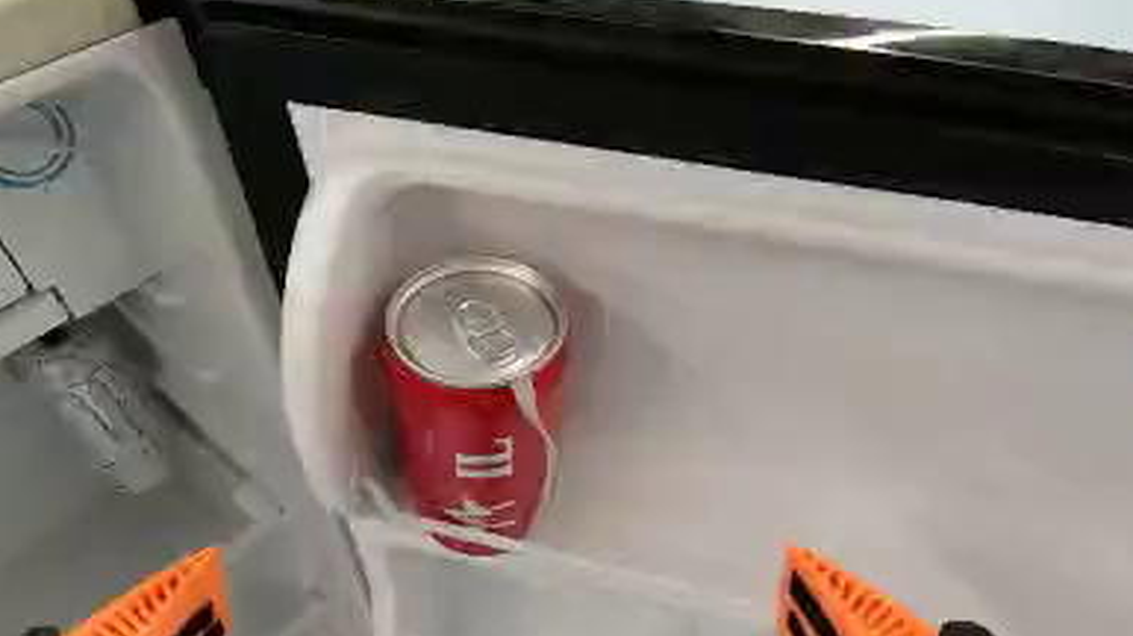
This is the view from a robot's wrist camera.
**How long is it, the red can (mm)? Tell me briefly.**
close to 102 mm

**Edge to edge, how wide is the red can (mm)? Tell me briefly.**
Roughly 52 mm.

**What's the z-distance of the red can from the camera (mm)? Tell me briefly.**
Around 202 mm.

